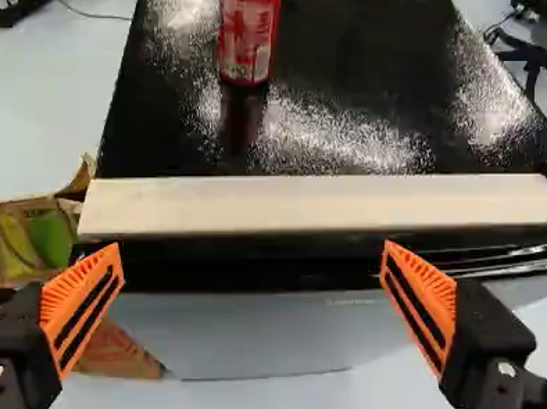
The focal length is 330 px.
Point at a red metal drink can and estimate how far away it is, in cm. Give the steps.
Location: (247, 22)
Edge pixels: (220, 21), (279, 22)
Span in pixels = sqrt((279 - 220)^2 + (22 - 21)^2) = 59 px
True span: about 5.7 cm
Depth = focal length * true span / span in pixels = 330 * 5.7 / 59 = 31.9 cm
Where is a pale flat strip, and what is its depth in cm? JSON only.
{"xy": [332, 203], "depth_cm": 27.8}
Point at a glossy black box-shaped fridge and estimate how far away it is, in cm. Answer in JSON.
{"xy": [388, 83], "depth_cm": 38.4}
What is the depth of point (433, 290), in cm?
13.6
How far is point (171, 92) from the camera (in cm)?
34.9
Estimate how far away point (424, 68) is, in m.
0.406
